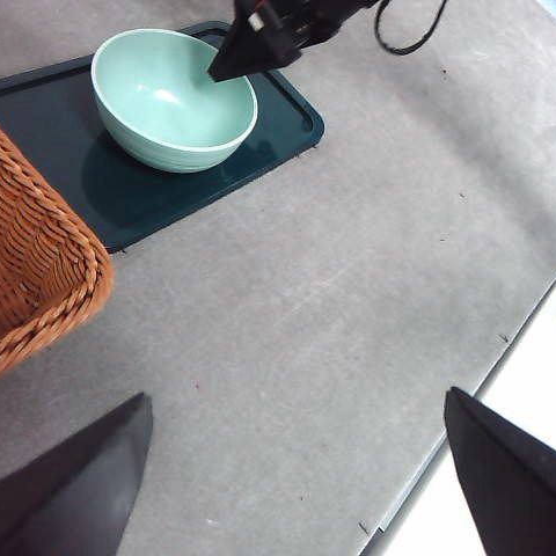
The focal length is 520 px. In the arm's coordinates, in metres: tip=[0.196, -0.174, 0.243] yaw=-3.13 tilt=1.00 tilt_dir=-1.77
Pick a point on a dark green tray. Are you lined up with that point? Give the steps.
Dark green tray: pixel (127, 199)
Where the gripper would land if lowered vertically: (179, 548)
Offset right in the picture ≈ -0.070 m
Offset up in the picture ≈ 0.229 m
Picture right, in the arm's axes = (cos(yaw), sin(yaw)) = (cos(-3.13), sin(-3.13)) = (-1.000, -0.012)
Picture up, in the arm's axes = (-sin(yaw), cos(yaw)) = (0.012, -1.000)
Move = offset right × picture right + offset up × picture up = -0.070 × (-1.000, -0.012) + 0.229 × (0.012, -1.000) = (0.073, -0.228) m
Target = tip + move = (0.196, -0.174) + (0.073, -0.228) = (0.269, -0.402) m
Length of the move = √(0.073² + (-0.228)²) = 0.239 m
Lined up (within 0.02 m)? 0.239 ≥ 0.02, so no
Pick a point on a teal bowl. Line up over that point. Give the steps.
Teal bowl: pixel (180, 121)
Where the gripper would land if lowered vertically: (179, 548)
Offset right in the picture ≈ -0.043 m
Offset up in the picture ≈ 0.321 m
Picture right, in the arm's axes = (cos(yaw), sin(yaw)) = (cos(-3.13), sin(-3.13)) = (-1.000, -0.012)
Picture up, in the arm's axes = (-sin(yaw), cos(yaw)) = (0.012, -1.000)
Move = offset right × picture right + offset up × picture up = -0.043 × (-1.000, -0.012) + 0.321 × (0.012, -1.000) = (0.047, -0.320) m
Target = tip + move = (0.196, -0.174) + (0.047, -0.320) = (0.243, -0.494) m
Length of the move = √(0.047² + (-0.320)²) = 0.323 m
Lined up already (within 0.02 m)? 0.323 ≥ 0.02, so no
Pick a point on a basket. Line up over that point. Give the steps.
Basket: pixel (38, 269)
Where the gripper would land if lowered vertically: (179, 548)
Offset right in the picture ≈ -0.107 m
Offset up in the picture ≈ 0.141 m
Picture right, in the arm's axes = (cos(yaw), sin(yaw)) = (cos(-3.13), sin(-3.13)) = (-1.000, -0.012)
Picture up, in the arm's axes = (-sin(yaw), cos(yaw)) = (0.012, -1.000)
Move = offset right × picture right + offset up × picture up = -0.107 × (-1.000, -0.012) + 0.141 × (0.012, -1.000) = (0.109, -0.140) m
Target = tip + move = (0.196, -0.174) + (0.109, -0.140) = (0.305, -0.314) m
Length of the move = √(0.109² + (-0.140)²) = 0.177 m
Lined up already (within 0.02 m)? 0.177 ≥ 0.02, so no
